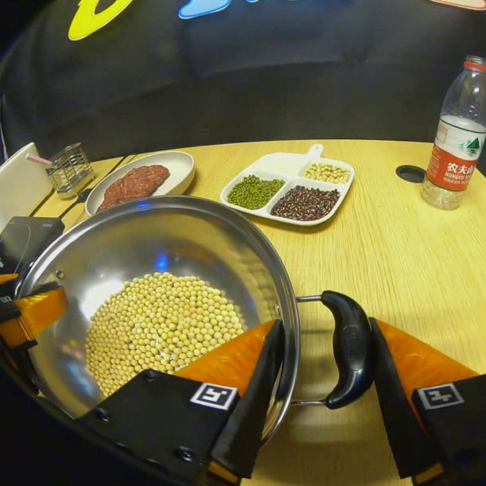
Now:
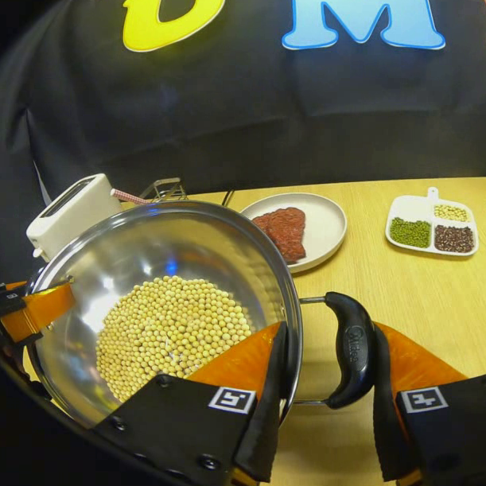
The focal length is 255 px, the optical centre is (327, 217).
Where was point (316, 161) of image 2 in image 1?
[207, 122]
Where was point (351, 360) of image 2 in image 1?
on the gripper
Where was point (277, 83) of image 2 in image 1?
[173, 49]
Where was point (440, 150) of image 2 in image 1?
[347, 108]
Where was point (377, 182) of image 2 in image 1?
[268, 144]
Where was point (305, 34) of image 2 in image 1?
[200, 3]
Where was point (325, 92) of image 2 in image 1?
[215, 52]
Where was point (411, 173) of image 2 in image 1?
[312, 134]
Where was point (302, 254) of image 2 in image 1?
hidden
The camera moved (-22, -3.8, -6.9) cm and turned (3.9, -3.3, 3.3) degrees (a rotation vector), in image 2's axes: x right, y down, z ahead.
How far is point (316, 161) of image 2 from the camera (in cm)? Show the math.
Same point in image 1: (207, 122)
Lens distortion: too large to triangulate
Estimated depth ≈ 58.0 cm
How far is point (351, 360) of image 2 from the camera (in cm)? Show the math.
Same point in image 1: it moves with the camera, so can't triangulate
Estimated depth ≈ 10.0 cm
